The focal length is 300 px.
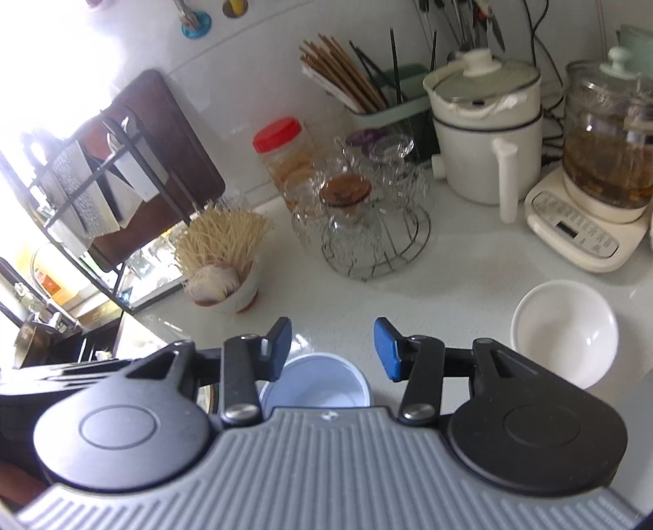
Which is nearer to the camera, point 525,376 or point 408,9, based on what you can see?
point 525,376

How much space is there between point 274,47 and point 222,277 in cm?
40.3

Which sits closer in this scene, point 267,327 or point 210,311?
point 267,327

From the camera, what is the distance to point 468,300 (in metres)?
0.329

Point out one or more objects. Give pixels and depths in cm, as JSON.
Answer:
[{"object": "white bowl", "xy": [565, 332], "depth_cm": 24.3}, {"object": "pale blue bowl", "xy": [315, 384], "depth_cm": 32.3}]

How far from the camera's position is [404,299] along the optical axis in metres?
0.366

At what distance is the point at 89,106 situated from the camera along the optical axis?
424 mm

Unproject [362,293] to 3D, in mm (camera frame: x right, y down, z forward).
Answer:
(42, 56, 399)

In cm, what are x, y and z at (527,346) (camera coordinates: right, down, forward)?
(20.4, 9.9, 25.3)

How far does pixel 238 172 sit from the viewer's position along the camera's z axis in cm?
59.0

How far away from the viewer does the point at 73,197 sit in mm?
381

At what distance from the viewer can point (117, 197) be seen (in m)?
0.427

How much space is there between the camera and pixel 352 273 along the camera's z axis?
0.426 metres

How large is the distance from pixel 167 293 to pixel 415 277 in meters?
0.492

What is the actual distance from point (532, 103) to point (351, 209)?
27.4 cm

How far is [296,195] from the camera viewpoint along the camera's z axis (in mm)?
384

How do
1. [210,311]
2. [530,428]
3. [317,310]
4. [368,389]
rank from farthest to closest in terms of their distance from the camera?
1. [210,311]
2. [317,310]
3. [368,389]
4. [530,428]

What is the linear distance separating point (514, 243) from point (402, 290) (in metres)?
0.167
